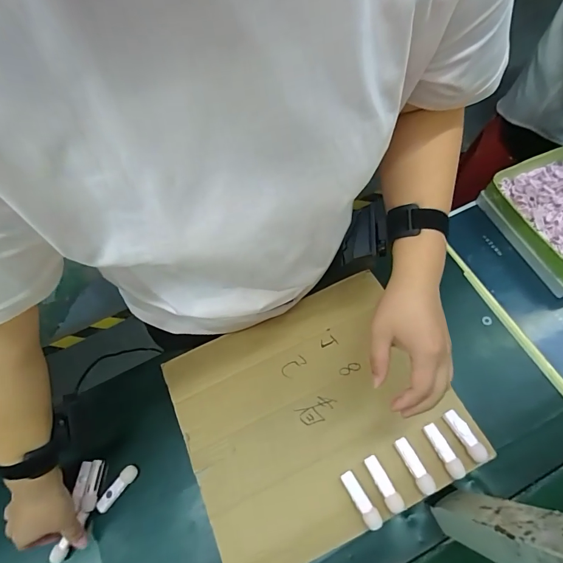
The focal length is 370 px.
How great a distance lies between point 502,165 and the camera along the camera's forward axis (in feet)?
3.51

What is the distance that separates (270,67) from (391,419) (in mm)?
429

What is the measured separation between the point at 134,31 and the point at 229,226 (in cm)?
12.8

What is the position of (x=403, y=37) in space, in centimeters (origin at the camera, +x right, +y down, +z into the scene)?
(7.6, -15.2, 23.1)

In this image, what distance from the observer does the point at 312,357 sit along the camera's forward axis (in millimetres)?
533

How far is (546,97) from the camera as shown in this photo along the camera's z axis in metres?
0.90

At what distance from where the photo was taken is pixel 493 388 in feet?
1.83

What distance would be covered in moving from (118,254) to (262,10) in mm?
177

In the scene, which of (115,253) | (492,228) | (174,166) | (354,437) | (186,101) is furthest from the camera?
(492,228)

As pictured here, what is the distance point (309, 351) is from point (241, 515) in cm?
22.1

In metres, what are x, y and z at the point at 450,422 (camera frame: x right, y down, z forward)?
(0.213, 0.178, 0.468)

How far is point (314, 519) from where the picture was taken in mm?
432

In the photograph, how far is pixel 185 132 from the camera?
21.6cm

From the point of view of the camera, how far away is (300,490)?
0.45 metres

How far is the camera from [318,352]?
53.7 centimetres

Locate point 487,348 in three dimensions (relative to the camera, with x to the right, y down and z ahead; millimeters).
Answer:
(323, 105, 583)

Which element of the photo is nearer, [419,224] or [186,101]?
[186,101]

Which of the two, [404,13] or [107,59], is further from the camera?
[404,13]

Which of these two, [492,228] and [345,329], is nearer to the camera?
[345,329]

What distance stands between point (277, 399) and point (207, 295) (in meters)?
0.20

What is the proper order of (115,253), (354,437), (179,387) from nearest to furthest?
1. (115,253)
2. (354,437)
3. (179,387)

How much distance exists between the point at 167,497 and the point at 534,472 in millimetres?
509

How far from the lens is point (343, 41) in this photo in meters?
0.21
